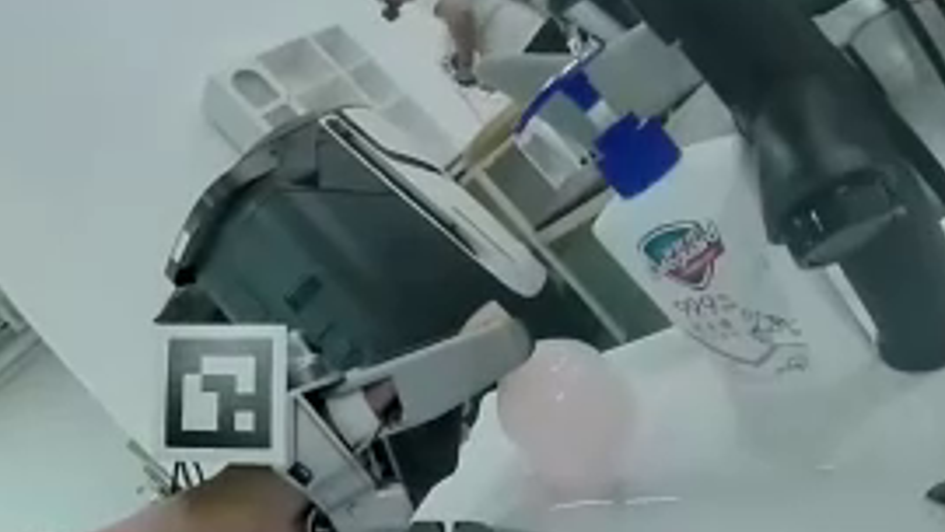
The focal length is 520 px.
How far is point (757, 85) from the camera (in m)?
0.14
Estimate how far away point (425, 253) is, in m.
1.32
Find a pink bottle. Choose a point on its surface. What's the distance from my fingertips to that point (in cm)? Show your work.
Where the fingertips would meet: at (414, 515), depth ≈ 10.7 cm
Pink bottle: at (568, 414), depth ≈ 28.7 cm
Ahead = object depth − fingertip depth = 28.7 − 10.7 = 18.0 cm
Right of the fingertips ≈ 7.5 cm
Down from the fingertips ≈ 3.0 cm
Straight-line distance = √(ahead² + right² + down²) = √(18.0² + 7.5² + 3.0²) = 19.7 cm
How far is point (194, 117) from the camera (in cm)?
239.6
